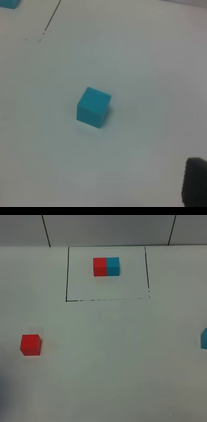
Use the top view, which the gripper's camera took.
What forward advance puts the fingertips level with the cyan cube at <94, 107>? Still 26.0 centimeters.
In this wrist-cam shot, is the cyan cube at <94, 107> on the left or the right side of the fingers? Looks like right.
